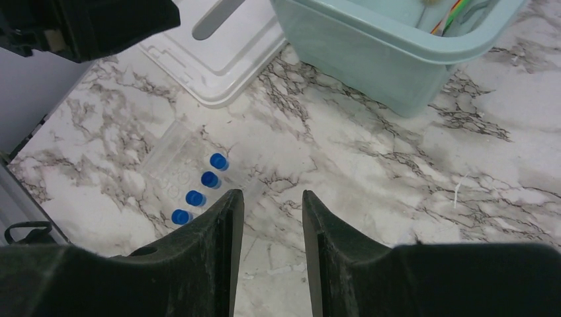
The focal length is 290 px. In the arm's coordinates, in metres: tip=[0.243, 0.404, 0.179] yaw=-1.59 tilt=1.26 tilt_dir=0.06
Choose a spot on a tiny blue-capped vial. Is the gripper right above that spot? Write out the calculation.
Tiny blue-capped vial: pixel (195, 198)
Where the gripper would land: (316, 234)
Offset right in the picture ≈ -0.091 m
Offset up in the picture ≈ 0.024 m
Picture right, in the arm's axes = (cos(yaw), sin(yaw)) = (cos(-1.59), sin(-1.59)) = (-0.019, -1.000)
Picture up, in the arm's axes = (-sin(yaw), cos(yaw)) = (1.000, -0.019)
Move = offset right · picture right + offset up · picture up = -0.091 · (-0.019, -1.000) + 0.024 · (1.000, -0.019) = (0.026, 0.091) m
Goal = tip + move = (0.243, 0.404) + (0.026, 0.091) = (0.269, 0.495) m
Distance to move = √(0.026² + 0.091²) = 0.095 m
Lined up (within 0.02 m)? 0.095 ≥ 0.02, so no
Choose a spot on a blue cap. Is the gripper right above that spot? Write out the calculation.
Blue cap: pixel (211, 181)
Where the gripper would land: (316, 234)
Offset right in the picture ≈ -0.077 m
Offset up in the picture ≈ 0.037 m
Picture right, in the arm's axes = (cos(yaw), sin(yaw)) = (cos(-1.59), sin(-1.59)) = (-0.019, -1.000)
Picture up, in the arm's axes = (-sin(yaw), cos(yaw)) = (1.000, -0.019)
Move = offset right · picture right + offset up · picture up = -0.077 · (-0.019, -1.000) + 0.037 · (1.000, -0.019) = (0.038, 0.076) m
Goal = tip + move = (0.243, 0.404) + (0.038, 0.076) = (0.281, 0.480) m
Distance to move = √(0.038² + 0.076²) = 0.085 m
Lined up (within 0.02 m)? 0.085 ≥ 0.02, so no
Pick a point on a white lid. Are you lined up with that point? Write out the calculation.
White lid: pixel (215, 64)
Where the gripper would land: (316, 234)
Offset right in the picture ≈ -0.118 m
Offset up in the picture ≈ 0.220 m
Picture right, in the arm's axes = (cos(yaw), sin(yaw)) = (cos(-1.59), sin(-1.59)) = (-0.019, -1.000)
Picture up, in the arm's axes = (-sin(yaw), cos(yaw)) = (1.000, -0.019)
Move = offset right · picture right + offset up · picture up = -0.118 · (-0.019, -1.000) + 0.220 · (1.000, -0.019) = (0.222, 0.114) m
Goal = tip + move = (0.243, 0.404) + (0.222, 0.114) = (0.465, 0.518) m
Distance to move = √(0.222² + 0.114²) = 0.250 m
Lined up (within 0.02 m)? 0.250 ≥ 0.02, so no
